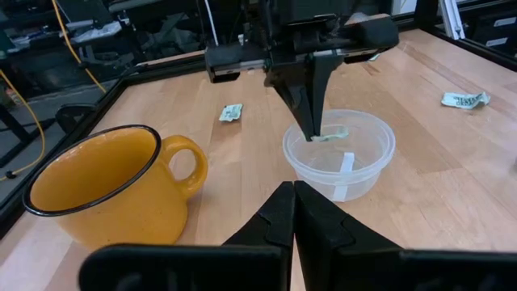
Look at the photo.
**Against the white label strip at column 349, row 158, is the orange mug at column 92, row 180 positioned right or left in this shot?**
left

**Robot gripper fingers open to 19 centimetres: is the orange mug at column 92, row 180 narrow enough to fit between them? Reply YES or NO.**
YES

